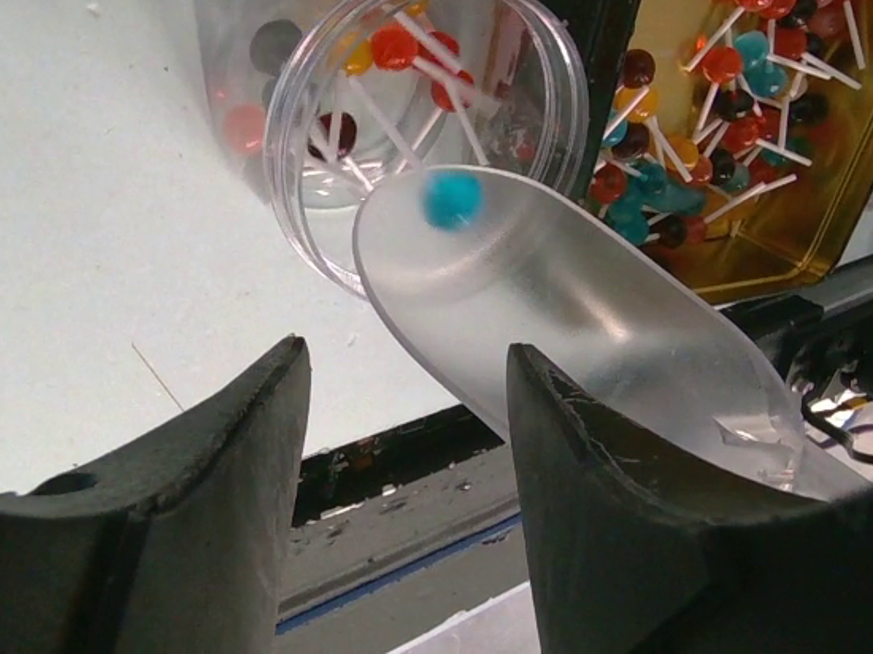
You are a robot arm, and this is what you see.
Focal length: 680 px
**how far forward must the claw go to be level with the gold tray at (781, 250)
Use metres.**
0.13 meters

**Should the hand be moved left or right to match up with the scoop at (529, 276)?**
right

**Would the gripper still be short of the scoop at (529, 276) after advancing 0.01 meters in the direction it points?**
yes

